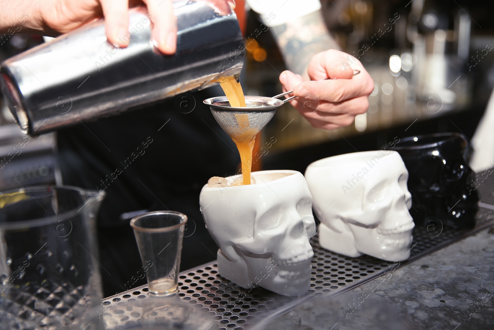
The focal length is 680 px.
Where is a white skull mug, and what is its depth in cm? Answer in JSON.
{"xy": [263, 230], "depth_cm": 62.0}
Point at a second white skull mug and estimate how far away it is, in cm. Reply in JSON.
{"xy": [362, 203], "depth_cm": 68.3}
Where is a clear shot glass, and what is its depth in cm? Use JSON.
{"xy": [160, 248], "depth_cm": 61.0}
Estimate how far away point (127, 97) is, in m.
0.594
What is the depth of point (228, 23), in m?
0.611
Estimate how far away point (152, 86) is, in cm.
59.7
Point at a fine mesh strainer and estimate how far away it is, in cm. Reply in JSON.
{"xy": [246, 114], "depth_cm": 66.2}
